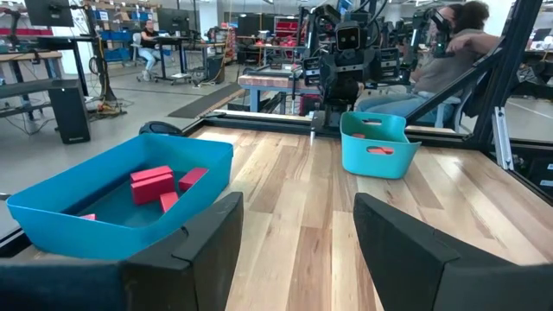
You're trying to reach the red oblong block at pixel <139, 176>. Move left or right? left
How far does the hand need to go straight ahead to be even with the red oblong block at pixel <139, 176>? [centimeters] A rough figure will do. 30
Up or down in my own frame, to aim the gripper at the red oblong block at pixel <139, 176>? down
